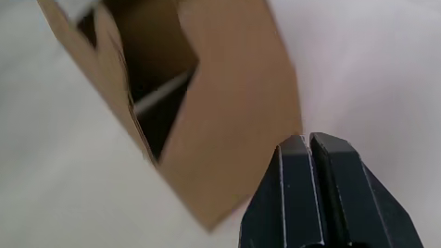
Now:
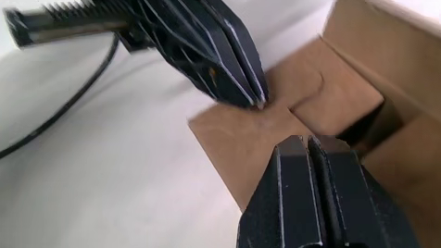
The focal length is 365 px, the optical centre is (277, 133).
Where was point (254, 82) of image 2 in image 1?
moved
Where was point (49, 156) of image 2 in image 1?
out of view
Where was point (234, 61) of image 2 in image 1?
moved
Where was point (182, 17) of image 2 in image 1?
moved
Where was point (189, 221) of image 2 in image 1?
[35, 210]
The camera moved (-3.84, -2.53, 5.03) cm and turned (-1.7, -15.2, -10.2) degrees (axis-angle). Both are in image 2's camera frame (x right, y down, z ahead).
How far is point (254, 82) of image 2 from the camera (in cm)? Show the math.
In image 1: it moved, so can't triangulate
Depth ≈ 13.4 cm
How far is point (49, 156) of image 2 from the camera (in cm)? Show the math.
In image 1: out of view, so can't triangulate
Depth ≈ 23.0 cm
